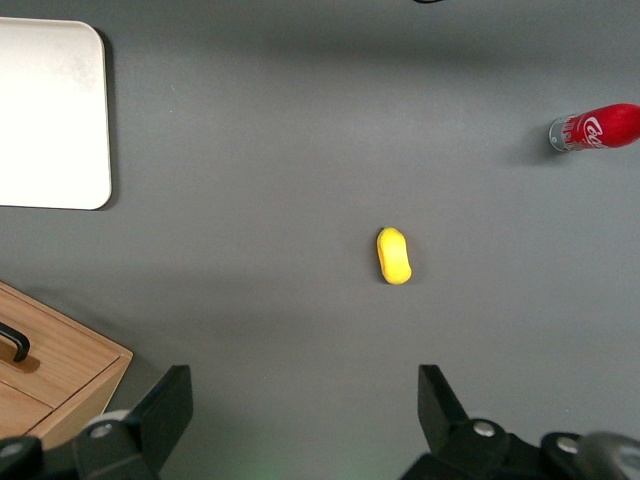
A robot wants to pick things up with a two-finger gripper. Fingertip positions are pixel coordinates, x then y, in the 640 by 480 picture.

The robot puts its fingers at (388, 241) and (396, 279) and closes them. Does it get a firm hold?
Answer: No

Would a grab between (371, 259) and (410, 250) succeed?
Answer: Yes

